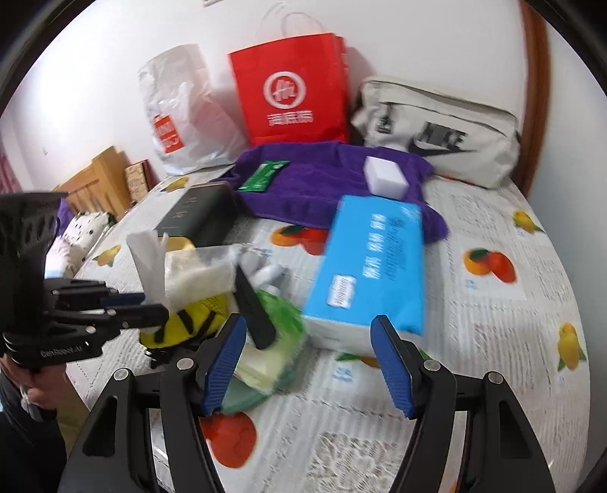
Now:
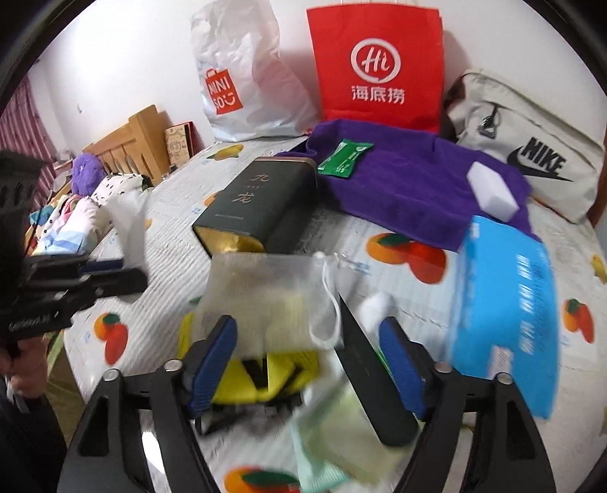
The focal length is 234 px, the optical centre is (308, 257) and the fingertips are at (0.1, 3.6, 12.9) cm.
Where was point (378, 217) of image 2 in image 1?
[279, 214]
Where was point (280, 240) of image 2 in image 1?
[205, 240]
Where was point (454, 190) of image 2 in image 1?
[351, 183]
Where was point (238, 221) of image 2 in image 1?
[176, 229]
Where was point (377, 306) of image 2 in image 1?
[267, 271]
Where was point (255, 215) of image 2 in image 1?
[186, 224]
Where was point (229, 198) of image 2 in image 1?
[170, 216]
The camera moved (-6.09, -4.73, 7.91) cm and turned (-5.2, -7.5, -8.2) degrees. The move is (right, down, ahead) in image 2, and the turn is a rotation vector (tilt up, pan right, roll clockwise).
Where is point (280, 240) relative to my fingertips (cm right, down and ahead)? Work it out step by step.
In image 1: (205, 240)
Lens distortion: too large to triangulate
Depth by eye ~ 19.5 cm
Right of the camera = (x - centre x) * depth / focal length = (280 - 308) * 19.5 / 234 = -2.3 cm
Down from the camera = (y - centre y) * depth / focal length = (240 - 257) * 19.5 / 234 = -1.4 cm
From the fingertips = (right, down, depth) - fingertips = (-2.3, -1.4, 19.5) - (0.1, 3.6, 12.9) = (-2.4, -5.0, 6.6) cm
Is that point where the fingertips would close? no
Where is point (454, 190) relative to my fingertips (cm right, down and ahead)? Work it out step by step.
In image 1: (351, 183)
Lens distortion: too large to triangulate
Depth by eye ~ 26.1 cm
Right of the camera ~ 19.7 cm
Down from the camera ~ -9.1 cm
From the fingertips = (right, down, depth) - fingertips = (19.7, -9.1, 26.1) - (0.1, 3.6, 12.9) = (19.6, -12.7, 13.2) cm
Is that point where the fingertips would close? no
